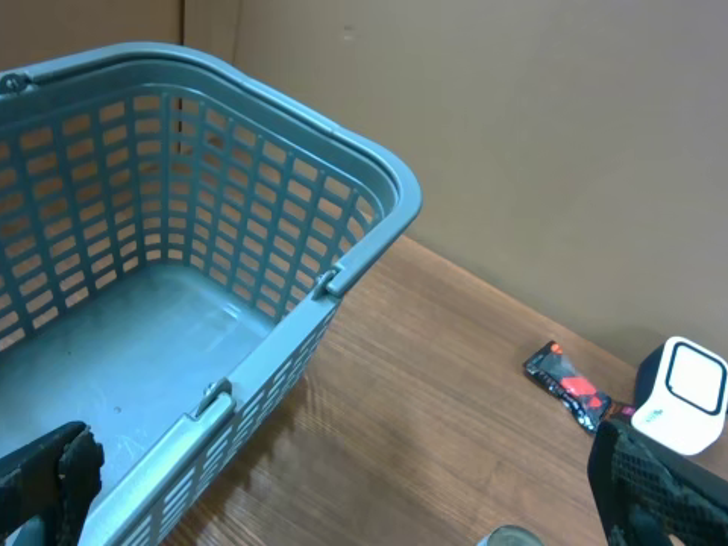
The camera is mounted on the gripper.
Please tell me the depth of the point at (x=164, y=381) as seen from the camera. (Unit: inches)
about 19 in
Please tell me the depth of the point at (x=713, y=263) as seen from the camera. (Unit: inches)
about 25 in
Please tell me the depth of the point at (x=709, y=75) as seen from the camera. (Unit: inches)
about 21 in
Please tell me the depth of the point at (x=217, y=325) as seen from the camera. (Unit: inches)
about 22 in
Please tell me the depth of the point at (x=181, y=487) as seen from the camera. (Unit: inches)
about 12 in
